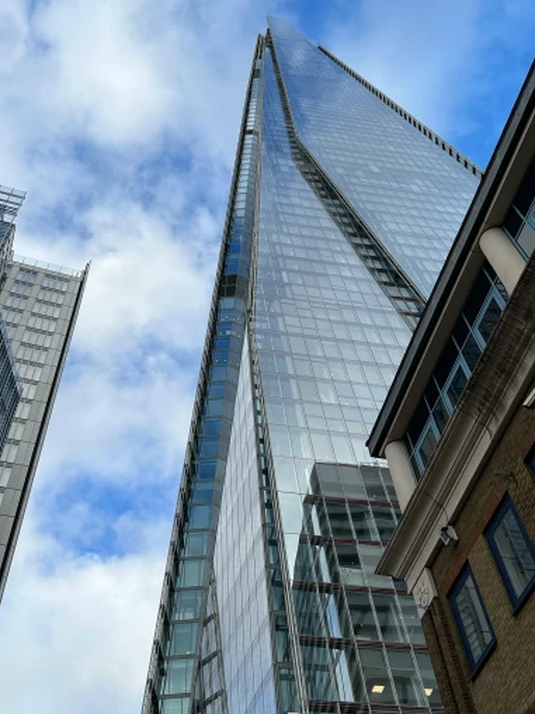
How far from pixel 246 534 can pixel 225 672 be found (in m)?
7.62

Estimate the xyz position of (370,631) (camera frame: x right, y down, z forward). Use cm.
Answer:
(398, 1066, 3046)

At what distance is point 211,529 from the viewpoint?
6559 centimetres

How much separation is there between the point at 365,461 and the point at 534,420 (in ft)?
90.7

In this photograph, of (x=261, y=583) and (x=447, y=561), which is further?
(x=261, y=583)

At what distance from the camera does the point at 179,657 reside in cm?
5891

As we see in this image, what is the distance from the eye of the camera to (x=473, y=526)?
48.7 ft

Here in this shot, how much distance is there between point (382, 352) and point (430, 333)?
37642 mm

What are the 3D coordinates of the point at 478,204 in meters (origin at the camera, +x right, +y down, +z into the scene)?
(4.50, -3.26, 16.32)

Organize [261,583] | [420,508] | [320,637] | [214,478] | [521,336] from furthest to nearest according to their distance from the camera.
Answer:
[214,478] > [261,583] > [320,637] > [420,508] > [521,336]

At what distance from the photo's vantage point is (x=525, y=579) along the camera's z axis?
13111mm

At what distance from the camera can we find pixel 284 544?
118 feet

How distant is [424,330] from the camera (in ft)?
57.9

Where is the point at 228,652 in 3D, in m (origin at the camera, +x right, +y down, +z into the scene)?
(-2.23, 16.69, 44.21)

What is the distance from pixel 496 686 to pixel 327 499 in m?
23.7

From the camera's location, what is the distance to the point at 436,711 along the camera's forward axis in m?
27.7

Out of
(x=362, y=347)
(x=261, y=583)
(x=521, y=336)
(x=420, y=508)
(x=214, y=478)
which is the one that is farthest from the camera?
(x=214, y=478)

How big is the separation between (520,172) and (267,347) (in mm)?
37662

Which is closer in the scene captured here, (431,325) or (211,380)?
(431,325)

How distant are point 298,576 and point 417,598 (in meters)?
18.3

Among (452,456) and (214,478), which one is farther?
(214,478)

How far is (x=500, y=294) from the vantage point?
15690 mm

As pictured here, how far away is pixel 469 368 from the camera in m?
16.3
